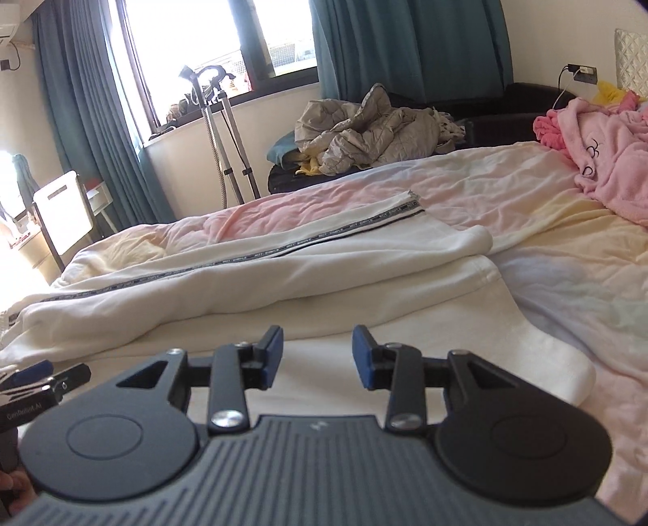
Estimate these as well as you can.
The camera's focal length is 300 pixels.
Seen from the camera, the bed cover at 547,259 lies at a depth of 0.320 m.
Of the point at 391,100 and the point at 447,378, the more remote from the camera is the point at 391,100.
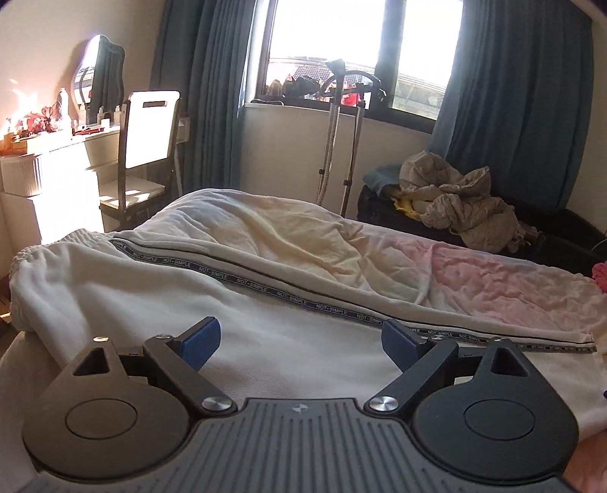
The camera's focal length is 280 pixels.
Seen from the camera, the point at 84,270 lies at a depth of 0.239 m.
Of the bed at 493,281 and the point at 279,101, the more remote from the camera is the point at 279,101.
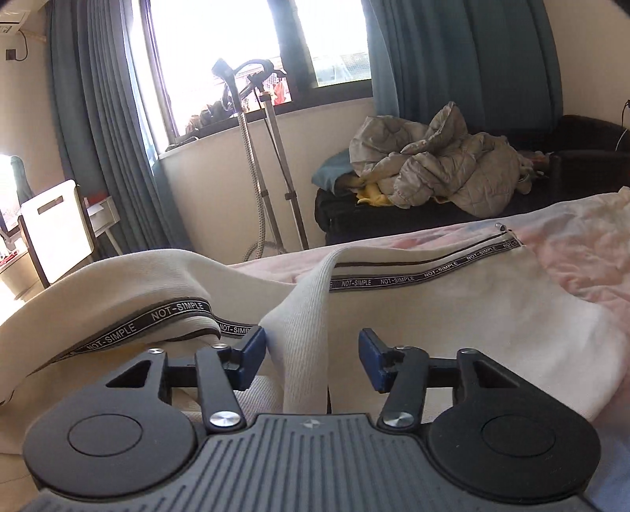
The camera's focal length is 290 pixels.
Seen from the camera, the cream garment at 453,315 lies at a depth of 0.254 m.
